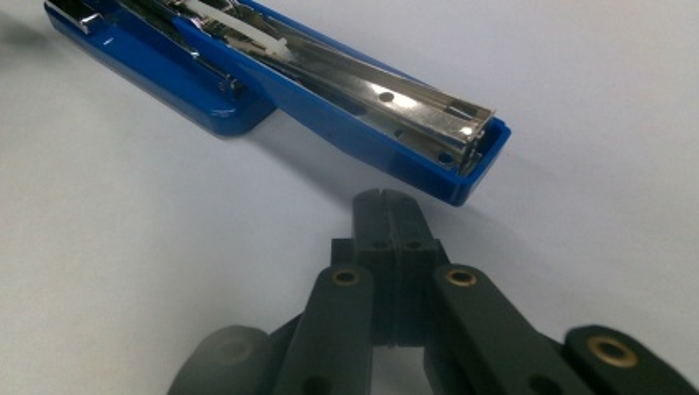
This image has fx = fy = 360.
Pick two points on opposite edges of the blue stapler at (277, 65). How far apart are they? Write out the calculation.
Actual size ~ 4.3 cm
Edges: (248, 130), (297, 24)
Apparent size = sqrt((297 - 248)**2 + (130 - 24)**2) = 117 px
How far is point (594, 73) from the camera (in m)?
0.15
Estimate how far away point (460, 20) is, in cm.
17.4
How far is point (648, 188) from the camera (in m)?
0.12
